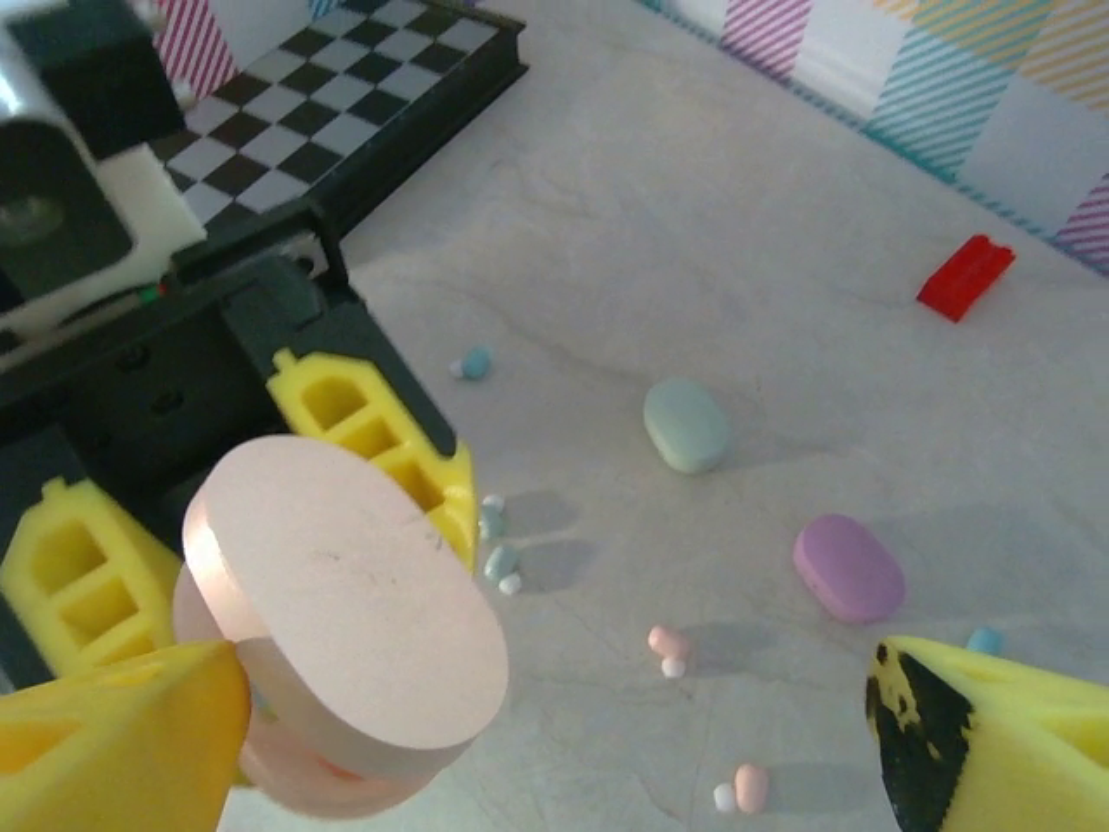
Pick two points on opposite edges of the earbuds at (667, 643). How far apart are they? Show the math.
Actual size ≈ 2.8 cm
Edges: (658, 626), (683, 673)
Apparent size = √((683 - 658)² + (673 - 626)²) = 53 px
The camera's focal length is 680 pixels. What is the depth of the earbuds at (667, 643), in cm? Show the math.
Distance from the camera = focal length · actual size / apparent size = 680 · 2.8 / 53 = 35.9 cm
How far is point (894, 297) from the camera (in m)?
0.48
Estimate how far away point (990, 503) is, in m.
0.39
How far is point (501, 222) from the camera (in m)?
0.53
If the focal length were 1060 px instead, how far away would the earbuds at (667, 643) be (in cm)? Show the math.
Distance from the camera = focal length · actual size / apparent size = 1060 · 2.8 / 53 = 56.0 cm
